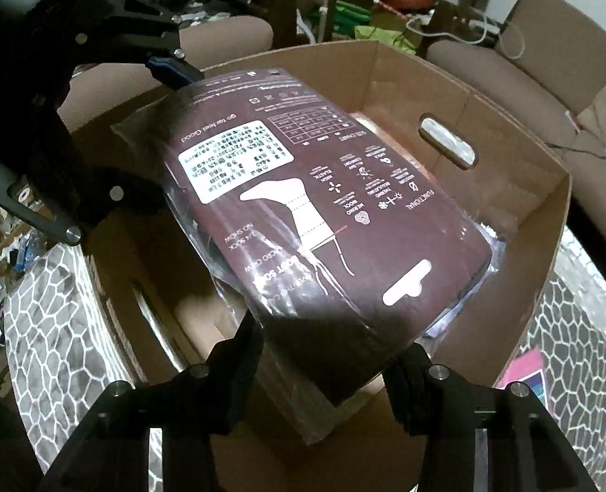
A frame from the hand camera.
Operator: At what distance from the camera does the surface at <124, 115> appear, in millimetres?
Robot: around 160 millimetres
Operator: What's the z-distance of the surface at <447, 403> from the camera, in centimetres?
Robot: around 6.0 centimetres
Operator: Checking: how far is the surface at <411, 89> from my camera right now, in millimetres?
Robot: around 257 millimetres
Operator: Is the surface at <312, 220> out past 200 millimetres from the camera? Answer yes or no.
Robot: no
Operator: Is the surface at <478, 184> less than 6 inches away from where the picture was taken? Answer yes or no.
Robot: no
